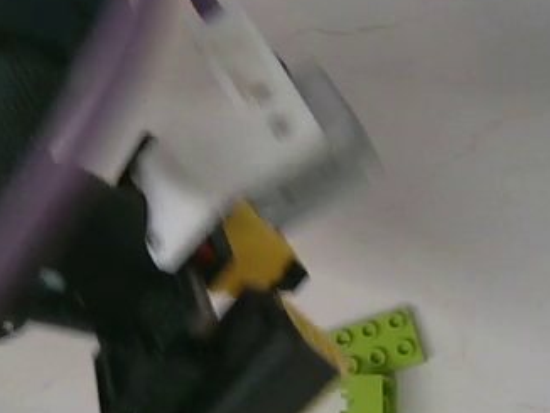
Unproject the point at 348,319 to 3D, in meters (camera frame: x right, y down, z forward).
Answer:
(0.043, 0.068, 0.401)

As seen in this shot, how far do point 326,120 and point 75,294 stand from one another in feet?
0.31

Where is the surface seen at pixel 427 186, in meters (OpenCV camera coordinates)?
(0.090, -0.012, 0.411)

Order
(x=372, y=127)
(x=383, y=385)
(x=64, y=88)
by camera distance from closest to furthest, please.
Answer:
(x=64, y=88)
(x=383, y=385)
(x=372, y=127)

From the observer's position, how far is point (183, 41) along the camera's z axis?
53.7 centimetres

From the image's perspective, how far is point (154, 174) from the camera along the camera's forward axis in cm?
21.8

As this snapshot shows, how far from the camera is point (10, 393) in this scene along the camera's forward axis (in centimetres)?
48.7

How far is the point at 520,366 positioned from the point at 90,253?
0.25m

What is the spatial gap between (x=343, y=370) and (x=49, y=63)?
15.9 cm

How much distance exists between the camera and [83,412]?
0.45 m

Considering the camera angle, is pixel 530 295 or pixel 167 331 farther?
pixel 530 295

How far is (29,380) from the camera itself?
0.48m

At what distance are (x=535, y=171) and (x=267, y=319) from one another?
23.0cm

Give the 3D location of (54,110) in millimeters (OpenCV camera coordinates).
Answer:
(-50, -22, 146)

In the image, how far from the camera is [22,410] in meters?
0.48

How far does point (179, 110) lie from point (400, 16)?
0.17 metres

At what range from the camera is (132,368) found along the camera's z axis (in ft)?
0.71

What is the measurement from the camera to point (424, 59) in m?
0.44

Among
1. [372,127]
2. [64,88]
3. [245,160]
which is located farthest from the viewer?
[372,127]

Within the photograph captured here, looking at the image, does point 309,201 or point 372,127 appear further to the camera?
point 372,127

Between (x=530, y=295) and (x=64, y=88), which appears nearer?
(x=64, y=88)

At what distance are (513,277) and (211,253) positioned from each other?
0.21m

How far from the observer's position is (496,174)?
0.40 m
